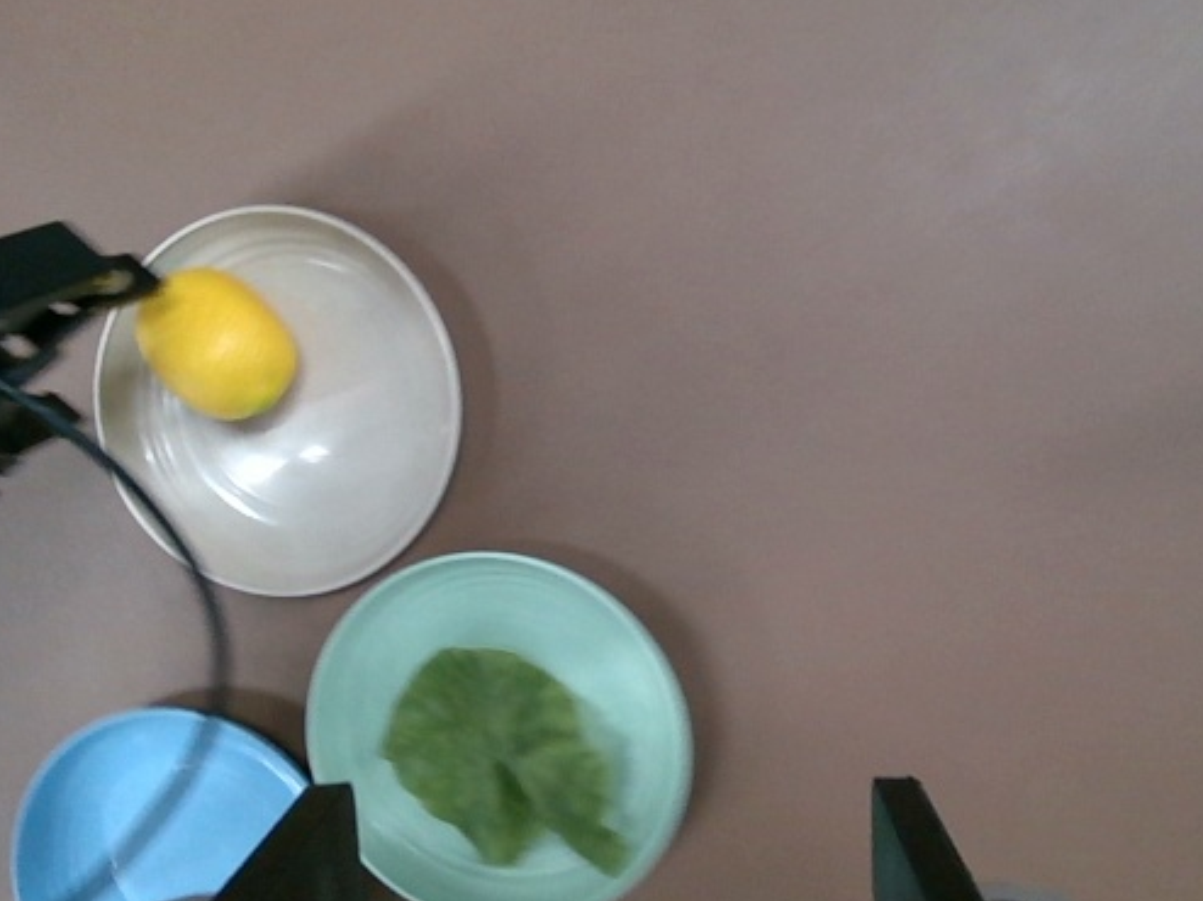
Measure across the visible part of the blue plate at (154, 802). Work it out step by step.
Real span ≈ 16.4 cm
Opposite edges: (14, 880), (278, 750)
Span in pixels = √((278 − 14)² + (880 − 750)²) = 294 px
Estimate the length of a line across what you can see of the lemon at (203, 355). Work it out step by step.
Real span ≈ 5.9 cm
Opposite edges: (170, 389), (261, 298)
Span in pixels = √((261 − 170)² + (389 − 298)²) = 129 px
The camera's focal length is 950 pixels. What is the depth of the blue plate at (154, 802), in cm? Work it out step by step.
Depth = focal length × real span / span in pixels = 950 × 16.4 / 294 = 53.0 cm
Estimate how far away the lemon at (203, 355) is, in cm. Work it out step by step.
Depth = focal length × real span / span in pixels = 950 × 5.9 / 129 = 43.4 cm
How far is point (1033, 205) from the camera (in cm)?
44.4
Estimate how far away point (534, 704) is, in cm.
47.8
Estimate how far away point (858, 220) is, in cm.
45.5
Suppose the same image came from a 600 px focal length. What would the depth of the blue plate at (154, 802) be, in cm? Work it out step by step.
Depth = focal length × real span / span in pixels = 600 × 16.4 / 294 = 33.5 cm
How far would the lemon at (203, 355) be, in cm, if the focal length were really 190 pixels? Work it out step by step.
Depth = focal length × real span / span in pixels = 190 × 5.9 / 129 = 8.7 cm
